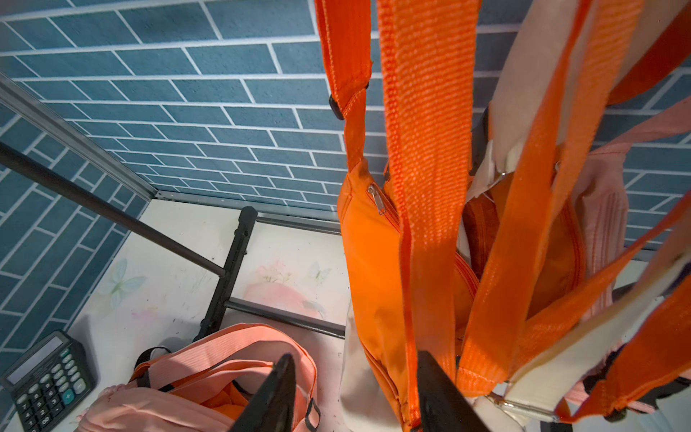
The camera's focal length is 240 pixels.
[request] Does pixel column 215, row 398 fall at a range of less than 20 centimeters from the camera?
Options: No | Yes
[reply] No
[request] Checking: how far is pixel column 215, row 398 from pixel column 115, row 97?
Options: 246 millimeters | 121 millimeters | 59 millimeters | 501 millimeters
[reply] 501 millimeters
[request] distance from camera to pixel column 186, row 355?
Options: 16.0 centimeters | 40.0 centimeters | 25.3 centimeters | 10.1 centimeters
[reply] 40.0 centimeters
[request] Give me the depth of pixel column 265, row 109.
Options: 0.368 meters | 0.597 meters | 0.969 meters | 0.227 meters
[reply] 0.368 meters
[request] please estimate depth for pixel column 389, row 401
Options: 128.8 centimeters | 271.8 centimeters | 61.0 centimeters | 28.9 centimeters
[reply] 28.9 centimeters
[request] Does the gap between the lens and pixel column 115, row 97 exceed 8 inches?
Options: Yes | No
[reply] Yes
